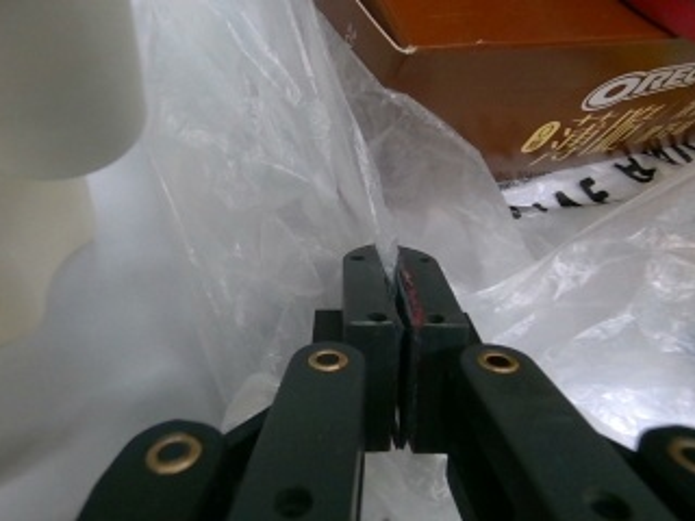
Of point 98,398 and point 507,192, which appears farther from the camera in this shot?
point 507,192

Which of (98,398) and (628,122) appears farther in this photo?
(628,122)

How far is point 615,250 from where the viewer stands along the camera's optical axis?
0.131 meters

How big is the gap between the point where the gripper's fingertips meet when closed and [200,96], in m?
0.067

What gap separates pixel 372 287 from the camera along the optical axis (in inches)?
3.19

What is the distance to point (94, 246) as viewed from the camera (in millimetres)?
97

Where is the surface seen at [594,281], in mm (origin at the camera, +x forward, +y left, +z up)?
(122, -63, -5)

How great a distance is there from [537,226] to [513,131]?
0.104 feet

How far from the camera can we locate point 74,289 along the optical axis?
3.80 inches

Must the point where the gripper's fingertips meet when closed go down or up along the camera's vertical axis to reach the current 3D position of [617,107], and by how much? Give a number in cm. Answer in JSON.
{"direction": "up", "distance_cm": 4.7}

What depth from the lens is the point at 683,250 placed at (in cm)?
13.8

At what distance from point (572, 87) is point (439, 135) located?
33mm

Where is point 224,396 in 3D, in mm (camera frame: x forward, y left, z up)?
(89, 23, -26)

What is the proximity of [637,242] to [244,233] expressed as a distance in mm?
110

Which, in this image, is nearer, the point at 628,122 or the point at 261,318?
the point at 261,318

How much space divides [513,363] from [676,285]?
93 mm

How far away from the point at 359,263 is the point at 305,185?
0.088 ft

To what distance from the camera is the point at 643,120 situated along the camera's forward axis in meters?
0.136

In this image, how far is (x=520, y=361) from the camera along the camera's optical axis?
0.065 metres

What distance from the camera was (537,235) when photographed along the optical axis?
127 millimetres

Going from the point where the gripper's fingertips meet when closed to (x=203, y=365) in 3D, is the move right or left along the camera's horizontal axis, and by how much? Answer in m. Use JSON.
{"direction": "left", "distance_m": 0.035}

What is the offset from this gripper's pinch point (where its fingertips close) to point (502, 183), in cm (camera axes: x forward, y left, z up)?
(2.1, -3.6, 2.9)

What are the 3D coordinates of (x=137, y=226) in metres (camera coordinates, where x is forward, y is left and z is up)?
(0.099, 0.045, 0.007)

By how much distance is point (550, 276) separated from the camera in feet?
0.388

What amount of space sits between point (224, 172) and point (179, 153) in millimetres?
12
